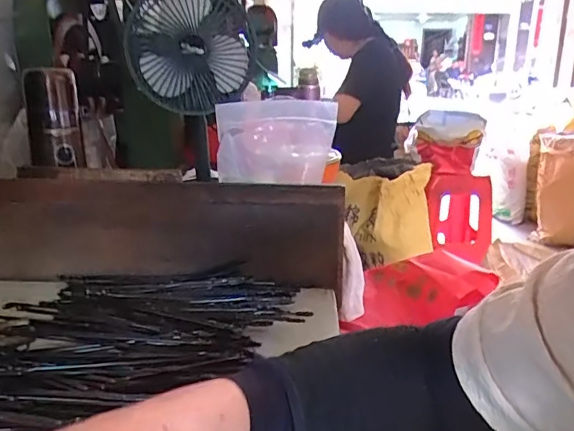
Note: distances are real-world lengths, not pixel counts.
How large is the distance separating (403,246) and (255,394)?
4.631 feet

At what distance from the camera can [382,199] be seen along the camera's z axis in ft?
5.249

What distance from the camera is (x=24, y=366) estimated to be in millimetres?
401

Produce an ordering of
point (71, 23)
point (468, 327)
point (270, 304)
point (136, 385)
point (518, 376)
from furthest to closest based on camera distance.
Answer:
1. point (71, 23)
2. point (270, 304)
3. point (136, 385)
4. point (468, 327)
5. point (518, 376)

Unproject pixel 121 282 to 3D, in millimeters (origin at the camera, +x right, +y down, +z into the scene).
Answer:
(-180, 73, 570)

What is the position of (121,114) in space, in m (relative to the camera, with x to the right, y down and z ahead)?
(-0.340, -0.207, 1.075)

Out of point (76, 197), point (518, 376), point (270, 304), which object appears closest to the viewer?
point (518, 376)

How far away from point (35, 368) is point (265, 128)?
1.144 ft

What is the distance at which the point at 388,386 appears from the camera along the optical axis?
31.5 centimetres

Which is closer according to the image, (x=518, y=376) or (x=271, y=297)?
(x=518, y=376)

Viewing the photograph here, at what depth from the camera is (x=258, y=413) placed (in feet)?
0.867

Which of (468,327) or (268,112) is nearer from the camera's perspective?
(468,327)

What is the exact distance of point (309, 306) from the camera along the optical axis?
54.6 cm

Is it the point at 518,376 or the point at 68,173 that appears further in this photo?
the point at 68,173

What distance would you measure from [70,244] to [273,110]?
0.283 m

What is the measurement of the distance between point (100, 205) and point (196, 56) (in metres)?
0.231

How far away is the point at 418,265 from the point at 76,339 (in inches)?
25.20

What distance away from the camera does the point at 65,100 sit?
630mm

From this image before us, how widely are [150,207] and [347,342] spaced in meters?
0.335

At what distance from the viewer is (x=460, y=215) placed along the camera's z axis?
2823mm

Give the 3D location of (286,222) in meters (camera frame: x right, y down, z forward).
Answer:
(0.000, 0.008, 0.598)

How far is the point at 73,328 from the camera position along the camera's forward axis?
47.2cm

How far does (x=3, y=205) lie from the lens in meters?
0.582
